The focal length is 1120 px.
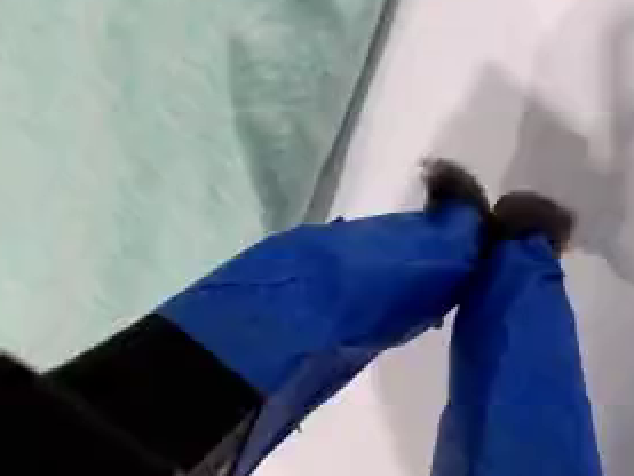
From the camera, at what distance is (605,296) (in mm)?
155

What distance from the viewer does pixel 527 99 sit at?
156 mm

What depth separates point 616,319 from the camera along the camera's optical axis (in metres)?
0.155

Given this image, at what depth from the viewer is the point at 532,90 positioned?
0.155 meters

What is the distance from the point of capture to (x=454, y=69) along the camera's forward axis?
16.4 cm

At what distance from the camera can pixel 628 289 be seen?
15.2 centimetres

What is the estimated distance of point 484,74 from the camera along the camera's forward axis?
6.32 inches

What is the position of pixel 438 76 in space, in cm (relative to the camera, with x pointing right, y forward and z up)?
(1.8, 16.6, 2.4)

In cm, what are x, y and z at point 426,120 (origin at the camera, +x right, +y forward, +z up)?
(1.6, 17.0, 1.8)

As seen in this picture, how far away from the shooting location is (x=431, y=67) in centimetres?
16.7

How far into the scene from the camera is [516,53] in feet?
0.511
